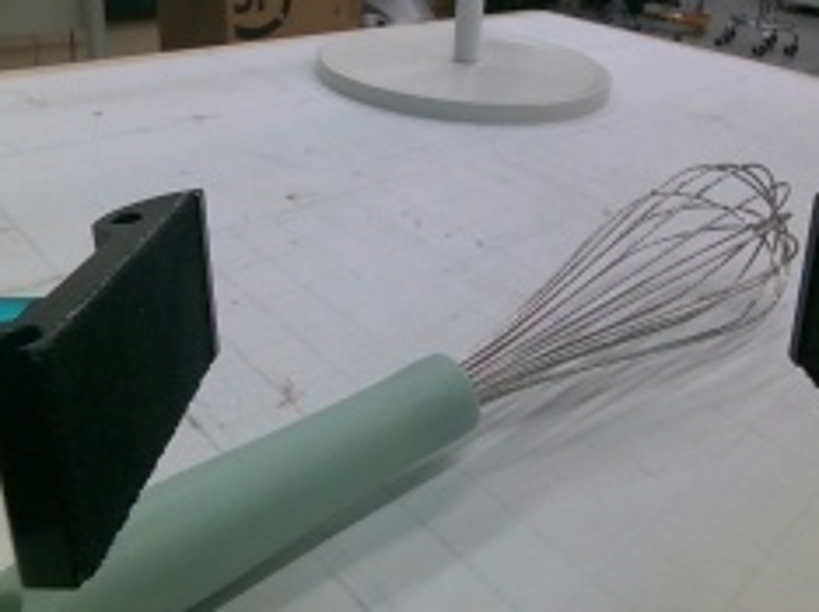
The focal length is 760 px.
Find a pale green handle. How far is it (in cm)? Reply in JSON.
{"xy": [243, 505], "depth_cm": 16.2}
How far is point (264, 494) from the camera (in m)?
0.165
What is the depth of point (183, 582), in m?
0.152
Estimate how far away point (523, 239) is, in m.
0.328
